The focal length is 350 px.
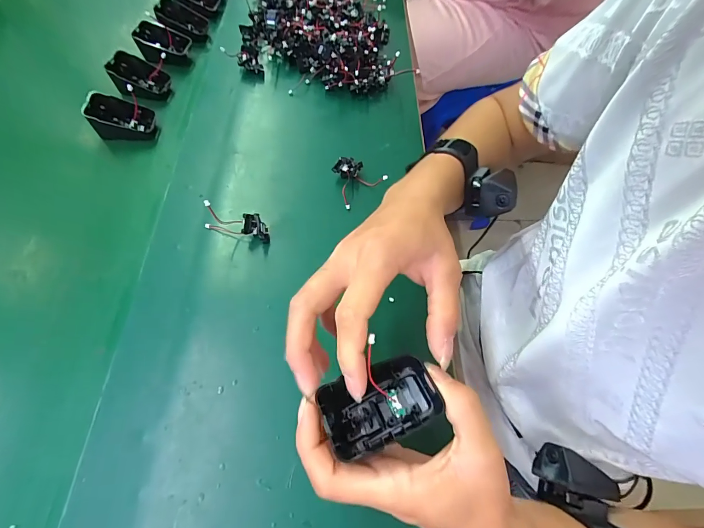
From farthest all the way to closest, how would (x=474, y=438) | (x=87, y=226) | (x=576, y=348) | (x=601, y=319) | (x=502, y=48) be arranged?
(x=87, y=226)
(x=502, y=48)
(x=576, y=348)
(x=601, y=319)
(x=474, y=438)

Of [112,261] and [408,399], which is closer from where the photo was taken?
[408,399]

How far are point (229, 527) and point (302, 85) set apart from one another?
0.503 meters

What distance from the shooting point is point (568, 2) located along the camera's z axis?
0.656 m

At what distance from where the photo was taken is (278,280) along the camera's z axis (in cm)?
35.6

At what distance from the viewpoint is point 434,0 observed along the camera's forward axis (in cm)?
69.6

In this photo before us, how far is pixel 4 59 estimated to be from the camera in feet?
2.557

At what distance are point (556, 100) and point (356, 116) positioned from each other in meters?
0.251

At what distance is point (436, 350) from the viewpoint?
0.216 metres

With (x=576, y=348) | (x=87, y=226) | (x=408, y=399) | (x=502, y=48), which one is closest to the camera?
(x=408, y=399)

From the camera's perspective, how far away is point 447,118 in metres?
0.890

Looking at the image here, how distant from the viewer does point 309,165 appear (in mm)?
434

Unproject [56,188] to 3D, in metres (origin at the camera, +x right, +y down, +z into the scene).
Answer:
(-0.891, -0.227, 1.065)

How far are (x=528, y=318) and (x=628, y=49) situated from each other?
0.233 meters

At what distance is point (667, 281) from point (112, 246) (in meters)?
1.439

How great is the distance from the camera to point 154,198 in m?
1.247

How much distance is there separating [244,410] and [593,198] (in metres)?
0.328

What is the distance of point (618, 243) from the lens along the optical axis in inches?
10.17

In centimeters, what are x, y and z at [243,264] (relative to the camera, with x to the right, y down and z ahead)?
(-11.2, 0.0, 36.4)

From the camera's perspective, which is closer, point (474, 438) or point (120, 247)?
point (474, 438)

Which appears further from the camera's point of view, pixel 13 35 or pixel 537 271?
pixel 13 35

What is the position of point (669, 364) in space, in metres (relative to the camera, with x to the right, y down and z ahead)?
(0.222, 0.070, 0.247)

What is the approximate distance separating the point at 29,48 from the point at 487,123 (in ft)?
3.346
